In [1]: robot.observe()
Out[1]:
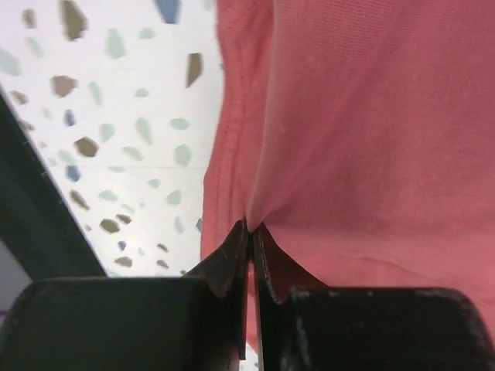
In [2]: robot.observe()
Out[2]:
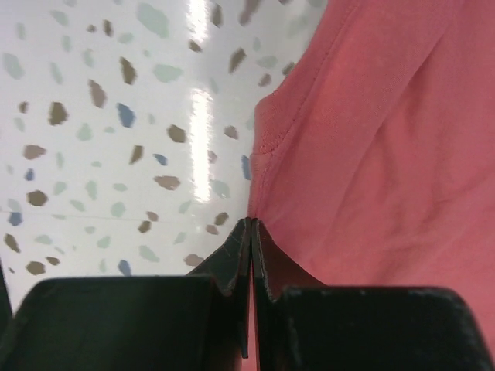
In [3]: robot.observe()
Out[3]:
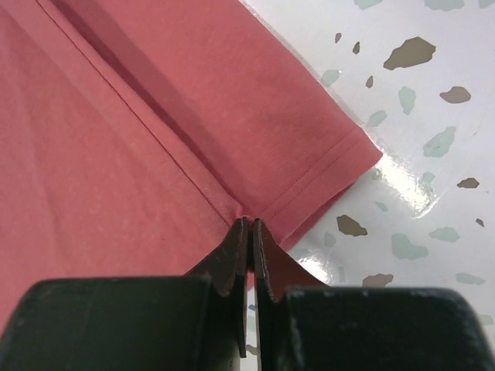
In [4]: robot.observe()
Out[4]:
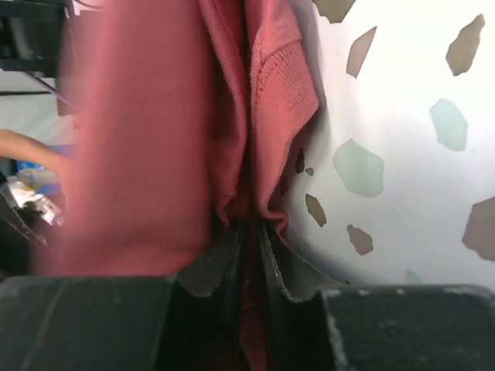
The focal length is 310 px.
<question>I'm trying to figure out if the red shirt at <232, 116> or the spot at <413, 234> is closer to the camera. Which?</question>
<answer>The spot at <413, 234>.</answer>
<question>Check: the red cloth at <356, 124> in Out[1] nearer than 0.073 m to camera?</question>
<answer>No.</answer>
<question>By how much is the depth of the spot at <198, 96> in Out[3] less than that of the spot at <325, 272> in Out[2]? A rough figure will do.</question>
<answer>0.05 m.</answer>
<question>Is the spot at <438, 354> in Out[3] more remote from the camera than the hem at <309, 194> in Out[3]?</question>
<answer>No.</answer>
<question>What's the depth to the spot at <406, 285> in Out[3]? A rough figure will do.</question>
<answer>About 0.18 m.</answer>
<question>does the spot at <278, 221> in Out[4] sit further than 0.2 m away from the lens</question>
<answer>No.</answer>
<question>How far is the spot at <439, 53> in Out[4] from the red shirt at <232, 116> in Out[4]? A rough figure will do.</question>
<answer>About 0.08 m.</answer>
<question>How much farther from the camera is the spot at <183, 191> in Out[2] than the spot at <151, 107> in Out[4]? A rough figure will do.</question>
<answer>0.14 m.</answer>
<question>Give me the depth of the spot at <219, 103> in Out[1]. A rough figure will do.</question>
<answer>About 0.16 m.</answer>
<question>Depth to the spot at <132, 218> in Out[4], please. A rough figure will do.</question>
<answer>About 0.11 m.</answer>
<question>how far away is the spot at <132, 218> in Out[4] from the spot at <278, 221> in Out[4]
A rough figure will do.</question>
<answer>About 0.06 m.</answer>
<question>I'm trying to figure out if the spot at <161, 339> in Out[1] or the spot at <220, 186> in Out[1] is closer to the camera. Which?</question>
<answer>The spot at <161, 339> in Out[1].</answer>
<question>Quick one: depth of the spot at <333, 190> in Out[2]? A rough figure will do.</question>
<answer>About 0.22 m.</answer>
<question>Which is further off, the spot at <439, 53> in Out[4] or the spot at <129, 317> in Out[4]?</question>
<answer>The spot at <439, 53> in Out[4].</answer>
